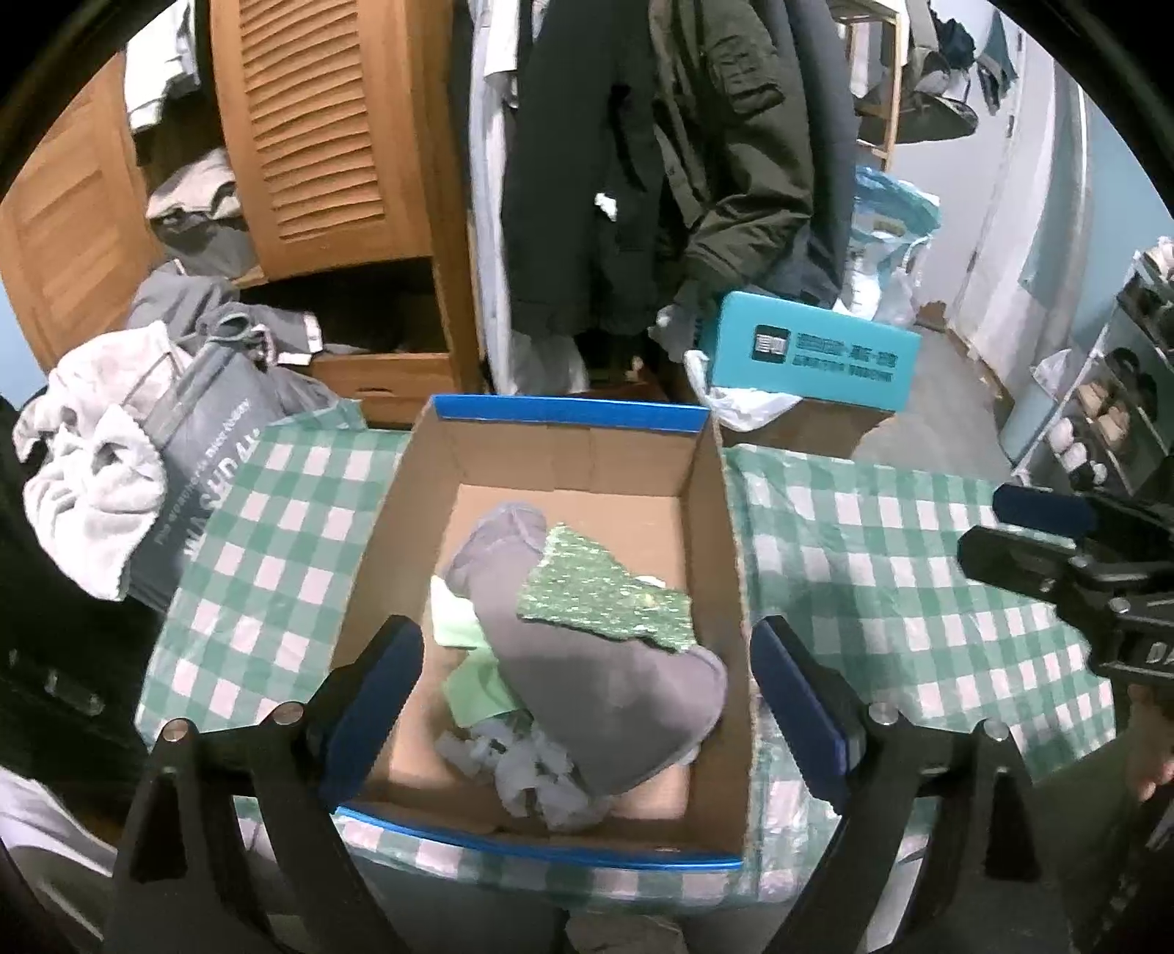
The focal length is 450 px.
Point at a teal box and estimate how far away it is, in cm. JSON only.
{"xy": [808, 353], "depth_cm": 55.0}
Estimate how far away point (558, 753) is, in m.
0.244
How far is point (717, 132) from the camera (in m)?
0.442
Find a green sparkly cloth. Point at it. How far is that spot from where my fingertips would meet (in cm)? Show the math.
Where the fingertips would meet: pixel (583, 612), depth ≈ 13.1 cm
Green sparkly cloth: pixel (602, 599), depth ≈ 26.4 cm
Forward = object depth - fingertip depth = 26.4 - 13.1 = 13.3 cm
Right of the fingertips ≈ 1.1 cm
Down from the fingertips ≈ 2.7 cm
Distance = √(forward² + right² + down²) = √(13.3² + 1.1² + 2.7²) = 13.6 cm
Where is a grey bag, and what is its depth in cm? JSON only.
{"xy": [199, 470], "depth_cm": 39.1}
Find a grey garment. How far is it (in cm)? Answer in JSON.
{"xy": [610, 683], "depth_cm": 24.0}
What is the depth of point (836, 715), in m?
0.067
